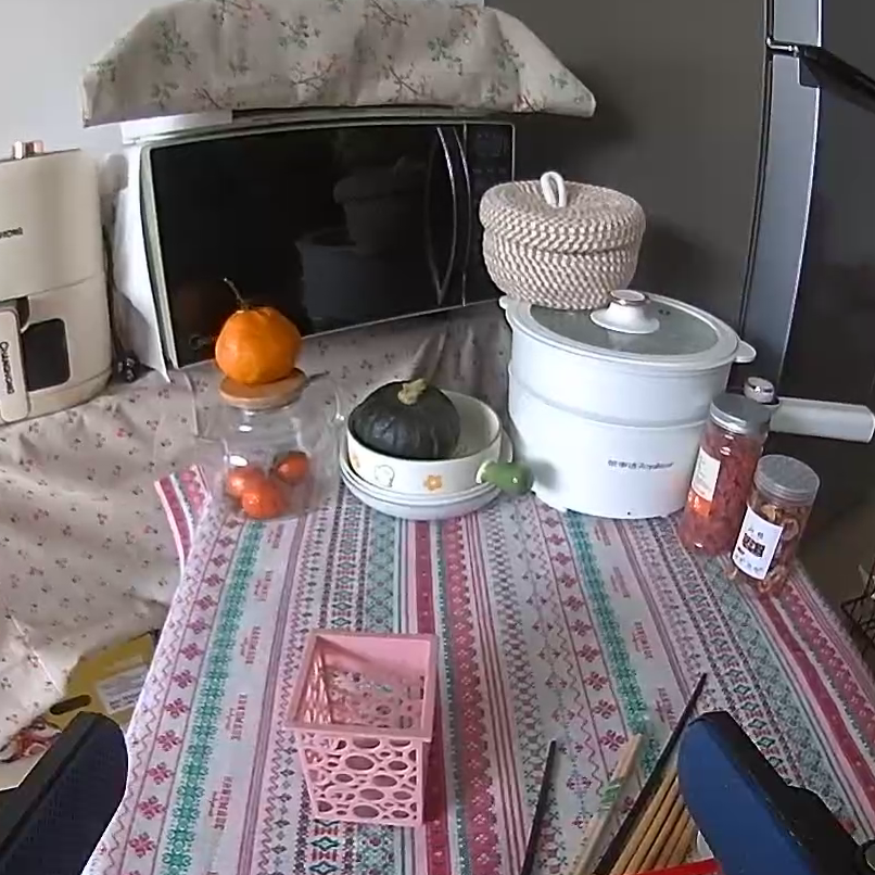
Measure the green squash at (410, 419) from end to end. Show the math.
Real size: about 10.8 cm
Edges: (349, 419), (459, 419)
Size in pixels = 459 - 349 = 110 px
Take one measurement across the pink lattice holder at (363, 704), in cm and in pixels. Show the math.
Real size: about 7.8 cm
Edges: (286, 721), (433, 731)
Size in pixels = sqrt((433 - 286)^2 + (731 - 721)^2) = 147 px
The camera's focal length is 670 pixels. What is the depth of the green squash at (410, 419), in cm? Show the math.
Depth = focal length * real size / size in pixels = 670 * 10.8 / 110 = 65.8 cm
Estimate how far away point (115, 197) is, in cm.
66.1
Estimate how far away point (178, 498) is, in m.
0.766
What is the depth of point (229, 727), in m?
0.455
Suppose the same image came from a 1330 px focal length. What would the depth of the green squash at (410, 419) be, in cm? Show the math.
Depth = focal length * real size / size in pixels = 1330 * 10.8 / 110 = 130.6 cm
